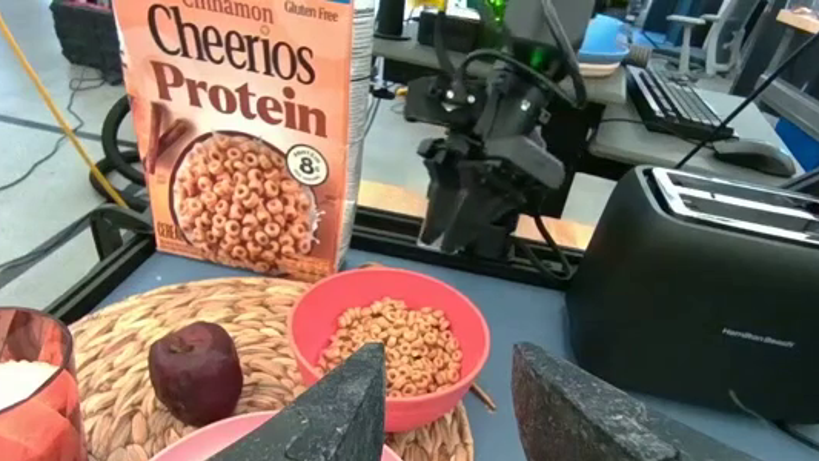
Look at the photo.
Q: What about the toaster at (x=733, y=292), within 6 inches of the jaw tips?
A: No.
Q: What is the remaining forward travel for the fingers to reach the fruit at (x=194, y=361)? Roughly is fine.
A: About 8 inches along the axis.
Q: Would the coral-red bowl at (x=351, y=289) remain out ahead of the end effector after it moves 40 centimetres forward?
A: No.
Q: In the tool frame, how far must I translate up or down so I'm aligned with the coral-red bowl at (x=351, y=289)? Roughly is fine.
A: Go 4 inches down.
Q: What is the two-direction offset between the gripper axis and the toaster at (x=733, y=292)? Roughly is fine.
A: It's 9 inches right and 3 inches down.
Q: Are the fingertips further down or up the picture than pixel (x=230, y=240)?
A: The fingertips are further down in the picture.
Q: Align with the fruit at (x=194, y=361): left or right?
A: It's left for the fruit at (x=194, y=361).
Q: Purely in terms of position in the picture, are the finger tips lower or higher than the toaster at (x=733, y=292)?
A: The finger tips are lower in the picture.
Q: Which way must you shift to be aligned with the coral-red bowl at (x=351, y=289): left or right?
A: Left, that's it.
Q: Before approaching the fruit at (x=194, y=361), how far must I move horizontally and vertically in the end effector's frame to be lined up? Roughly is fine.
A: Shift 6 inches left and 4 inches down.
